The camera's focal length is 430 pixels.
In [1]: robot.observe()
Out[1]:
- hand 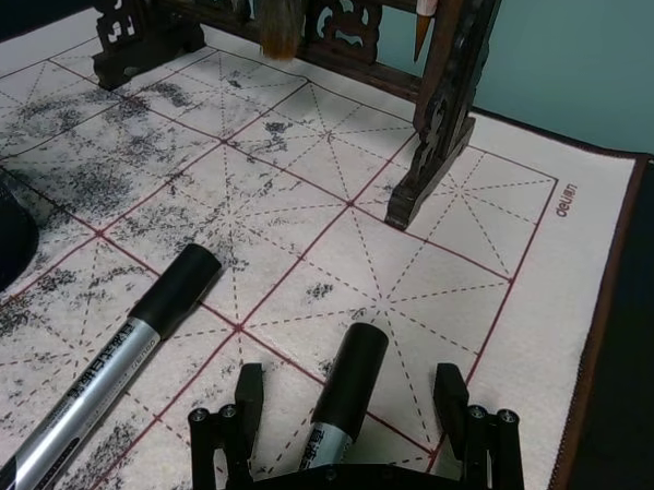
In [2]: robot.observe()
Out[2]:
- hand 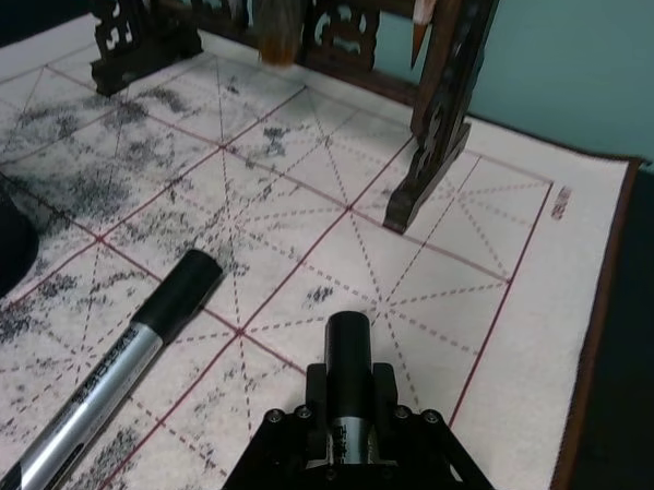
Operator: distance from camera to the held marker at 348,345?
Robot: approximately 15.7 cm
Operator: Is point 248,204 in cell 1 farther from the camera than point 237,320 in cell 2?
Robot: yes
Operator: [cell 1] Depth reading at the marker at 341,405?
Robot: approximately 16.1 cm
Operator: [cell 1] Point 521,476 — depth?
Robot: approximately 11.5 cm
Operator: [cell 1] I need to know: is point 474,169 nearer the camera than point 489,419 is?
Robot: no
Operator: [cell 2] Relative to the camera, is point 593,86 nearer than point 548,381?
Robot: no
